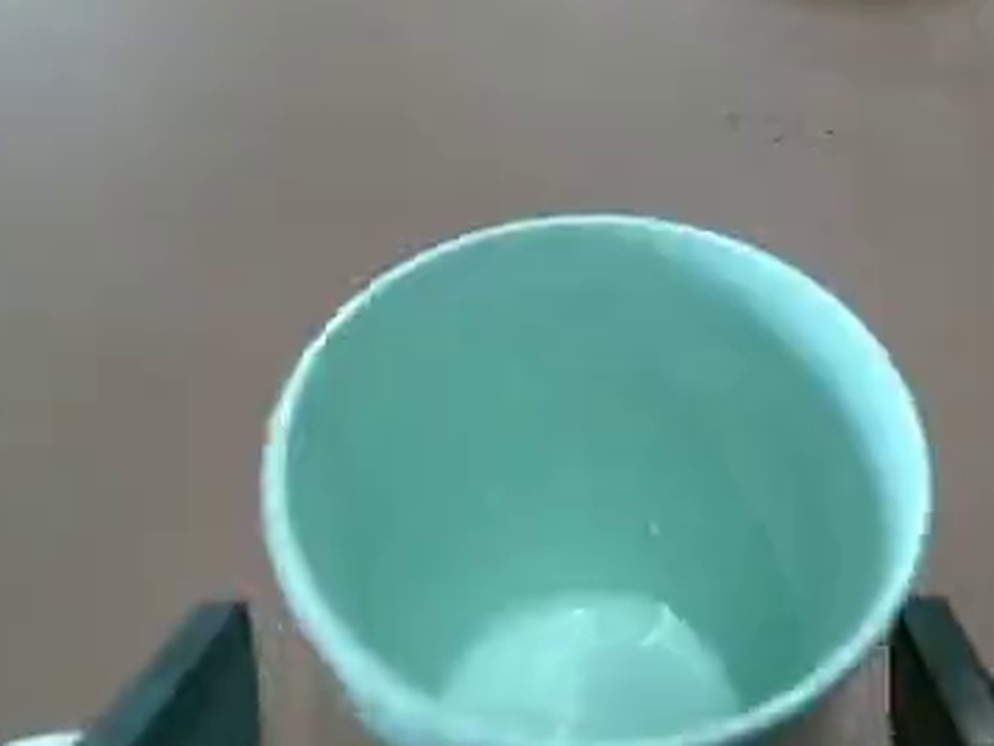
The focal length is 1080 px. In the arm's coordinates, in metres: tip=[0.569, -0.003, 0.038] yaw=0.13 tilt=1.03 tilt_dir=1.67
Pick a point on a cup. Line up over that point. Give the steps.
Cup: pixel (597, 485)
Spot straight below the gripper: (579, 715)
Error right in the picture: about 0.002 m
Error up in the picture: about 0.025 m
Picture right, in the arm's axes = (cos(yaw), sin(yaw)) = (cos(0.13), sin(0.13)) = (0.992, 0.130)
Picture up, in the arm's axes = (-sin(yaw), cos(yaw)) = (-0.130, 0.992)
Move = error right * picture right + error up * picture up = 0.002 * (0.992, 0.130) + 0.025 * (-0.130, 0.992) = (-0.001, 0.025) m
Target = tip + move = (0.569, -0.003) + (-0.001, 0.025) = (0.568, 0.022) m
Distance to move = sqrt((-0.001)^2 + 0.025^2) = 0.025 m
Already lined up (within 0.02 m)? 0.025 >= 0.02, so no
